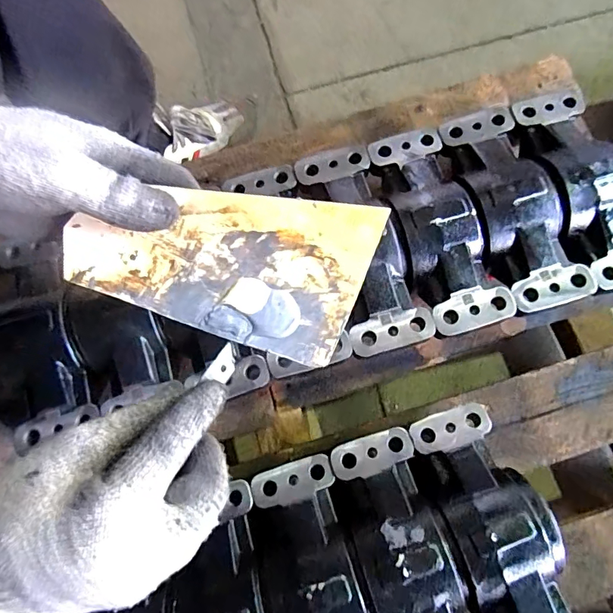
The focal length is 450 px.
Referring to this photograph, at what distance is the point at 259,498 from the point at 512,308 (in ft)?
1.01

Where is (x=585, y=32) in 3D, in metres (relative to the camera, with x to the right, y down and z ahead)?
(0.471, -0.463, 0.756)

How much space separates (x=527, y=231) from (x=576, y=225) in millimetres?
66

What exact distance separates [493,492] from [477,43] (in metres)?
0.71

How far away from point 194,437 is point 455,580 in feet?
0.93

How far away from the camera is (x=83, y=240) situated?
274mm

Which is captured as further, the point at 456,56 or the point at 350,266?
the point at 456,56

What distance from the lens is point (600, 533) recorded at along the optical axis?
46.9cm

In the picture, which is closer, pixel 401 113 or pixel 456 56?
pixel 401 113

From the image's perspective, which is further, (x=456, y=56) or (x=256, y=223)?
(x=456, y=56)

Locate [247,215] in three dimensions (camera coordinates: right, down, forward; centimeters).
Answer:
(-3.6, -5.6, 27.6)

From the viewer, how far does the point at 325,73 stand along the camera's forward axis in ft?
2.44

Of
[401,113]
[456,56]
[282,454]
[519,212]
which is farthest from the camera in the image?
[456,56]

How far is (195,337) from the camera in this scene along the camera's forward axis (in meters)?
0.45

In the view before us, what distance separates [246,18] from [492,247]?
606mm

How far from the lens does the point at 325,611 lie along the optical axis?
36.6 centimetres

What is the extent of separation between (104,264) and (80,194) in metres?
0.05

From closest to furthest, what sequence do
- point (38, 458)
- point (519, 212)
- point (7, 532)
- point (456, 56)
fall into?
point (7, 532) < point (38, 458) < point (519, 212) < point (456, 56)

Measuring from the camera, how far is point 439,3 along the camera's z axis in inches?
29.66

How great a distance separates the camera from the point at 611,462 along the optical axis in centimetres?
59.8

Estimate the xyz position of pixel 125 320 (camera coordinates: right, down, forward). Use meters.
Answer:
(-0.174, 0.013, 0.431)

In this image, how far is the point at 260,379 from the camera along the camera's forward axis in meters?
0.43

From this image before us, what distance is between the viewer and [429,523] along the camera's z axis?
0.40 metres
